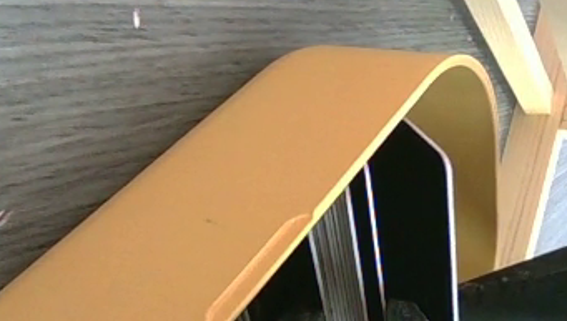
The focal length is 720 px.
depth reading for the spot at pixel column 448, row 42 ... 25.6 cm
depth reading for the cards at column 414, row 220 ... 14.7 cm
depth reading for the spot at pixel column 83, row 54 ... 12.5 cm
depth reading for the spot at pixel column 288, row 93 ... 14.2 cm
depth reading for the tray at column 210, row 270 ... 10.4 cm
